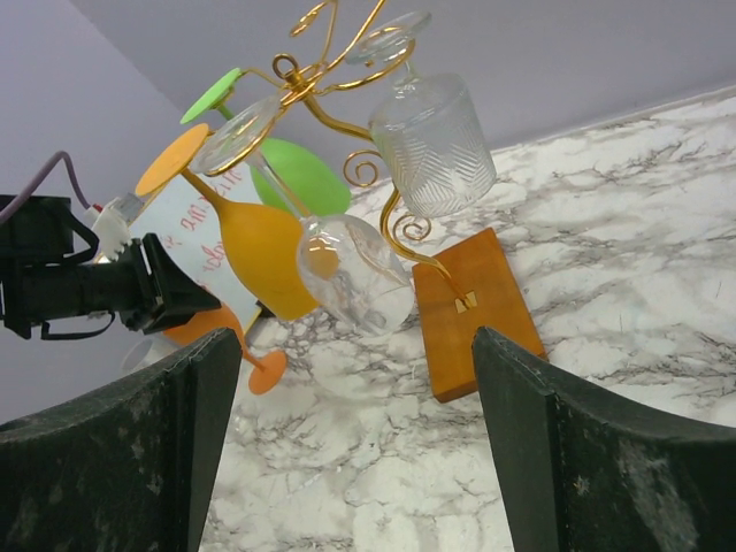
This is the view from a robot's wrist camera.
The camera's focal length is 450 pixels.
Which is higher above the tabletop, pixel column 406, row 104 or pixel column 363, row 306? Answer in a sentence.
It's pixel column 406, row 104.

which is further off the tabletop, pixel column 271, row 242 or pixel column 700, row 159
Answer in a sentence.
Pixel column 271, row 242 is higher.

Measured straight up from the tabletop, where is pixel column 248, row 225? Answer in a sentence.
Its height is 10.5 in.

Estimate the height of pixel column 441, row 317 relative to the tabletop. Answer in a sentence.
It's 0.8 in up.

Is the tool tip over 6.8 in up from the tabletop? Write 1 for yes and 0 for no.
1

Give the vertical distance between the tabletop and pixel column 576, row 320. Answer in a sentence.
It's 0.0 in up.

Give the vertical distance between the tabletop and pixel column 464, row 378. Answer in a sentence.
Its height is 0.8 in.

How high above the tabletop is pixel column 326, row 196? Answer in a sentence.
Its height is 8.2 in.

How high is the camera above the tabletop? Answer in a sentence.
It's 15.5 in up.

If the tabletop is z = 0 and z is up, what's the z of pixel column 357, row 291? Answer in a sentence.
Its height is 8.3 in.

